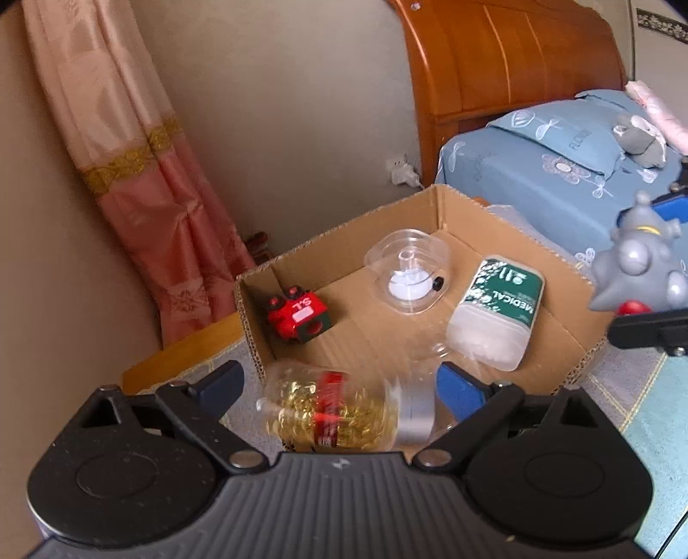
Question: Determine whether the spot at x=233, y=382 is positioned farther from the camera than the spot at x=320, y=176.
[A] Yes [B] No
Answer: B

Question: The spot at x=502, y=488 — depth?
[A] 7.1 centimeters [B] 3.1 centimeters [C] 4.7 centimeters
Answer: C

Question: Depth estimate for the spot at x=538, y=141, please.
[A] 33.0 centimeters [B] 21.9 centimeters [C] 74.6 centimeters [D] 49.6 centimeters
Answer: C

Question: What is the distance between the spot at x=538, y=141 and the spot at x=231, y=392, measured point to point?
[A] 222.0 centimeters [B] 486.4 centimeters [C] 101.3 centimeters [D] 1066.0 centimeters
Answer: C

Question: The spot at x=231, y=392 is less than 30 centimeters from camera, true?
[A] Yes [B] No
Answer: A

